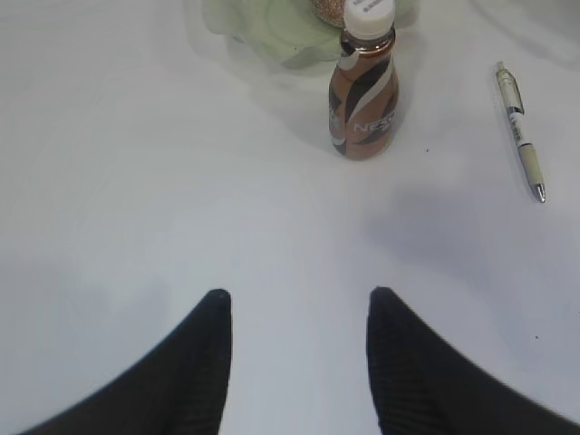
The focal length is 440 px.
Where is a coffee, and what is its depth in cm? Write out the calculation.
Position in the image: (364, 98)
Edges: (330, 80), (397, 80)
Apparent size = 397 − 330 = 67 px
Real size ≈ 5.0 cm
Distance = focal length × real size ÷ apparent size = 440 × 5.0 ÷ 67 = 32.8 cm
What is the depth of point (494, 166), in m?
0.406
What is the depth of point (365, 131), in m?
0.368
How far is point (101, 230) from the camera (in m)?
0.423
